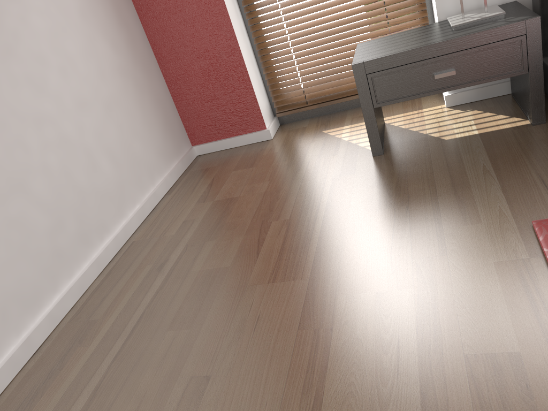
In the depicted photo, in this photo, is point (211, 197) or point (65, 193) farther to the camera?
point (211, 197)

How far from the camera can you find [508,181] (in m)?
1.63

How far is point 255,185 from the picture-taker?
2.26 meters

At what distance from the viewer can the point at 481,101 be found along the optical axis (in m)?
2.31

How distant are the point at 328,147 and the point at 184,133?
952 millimetres

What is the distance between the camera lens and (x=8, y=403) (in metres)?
1.41

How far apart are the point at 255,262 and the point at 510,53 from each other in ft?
4.12

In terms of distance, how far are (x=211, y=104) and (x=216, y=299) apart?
1.52 m

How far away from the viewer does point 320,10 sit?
8.56 feet

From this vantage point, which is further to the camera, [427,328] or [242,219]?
[242,219]

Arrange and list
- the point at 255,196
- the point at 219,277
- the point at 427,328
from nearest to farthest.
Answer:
the point at 427,328
the point at 219,277
the point at 255,196

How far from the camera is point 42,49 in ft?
6.17

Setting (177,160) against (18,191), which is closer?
(18,191)

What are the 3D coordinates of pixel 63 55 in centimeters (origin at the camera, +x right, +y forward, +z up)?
(-88, 199, 63)

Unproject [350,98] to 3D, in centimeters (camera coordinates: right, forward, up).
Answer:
(44, 274, 62)

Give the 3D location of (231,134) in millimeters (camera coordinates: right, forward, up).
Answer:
(-254, 2838, 427)

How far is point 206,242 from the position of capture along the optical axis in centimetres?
192

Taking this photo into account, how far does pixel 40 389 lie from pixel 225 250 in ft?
2.46

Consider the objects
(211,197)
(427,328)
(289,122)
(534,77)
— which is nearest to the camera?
(427,328)

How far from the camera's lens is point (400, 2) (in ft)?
8.10

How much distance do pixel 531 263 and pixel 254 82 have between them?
6.08 feet

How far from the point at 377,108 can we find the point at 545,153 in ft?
2.40

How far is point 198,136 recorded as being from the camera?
2895mm
